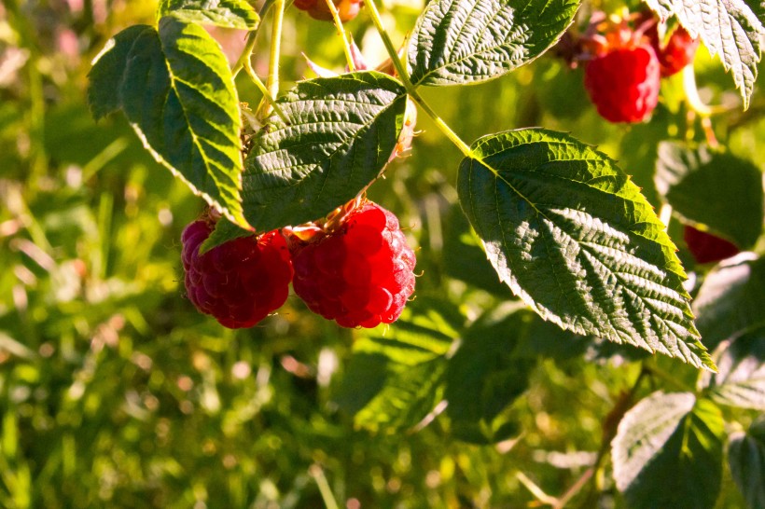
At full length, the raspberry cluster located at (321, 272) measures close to 1.5 inches.
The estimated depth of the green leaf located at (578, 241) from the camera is 6.9 inches.
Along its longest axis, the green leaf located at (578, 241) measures 2.0 inches.
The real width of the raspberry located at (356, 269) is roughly 0.8 inches.
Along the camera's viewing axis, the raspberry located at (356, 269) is 7.3 inches out.
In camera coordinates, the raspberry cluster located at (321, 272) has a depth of 7.2 inches.
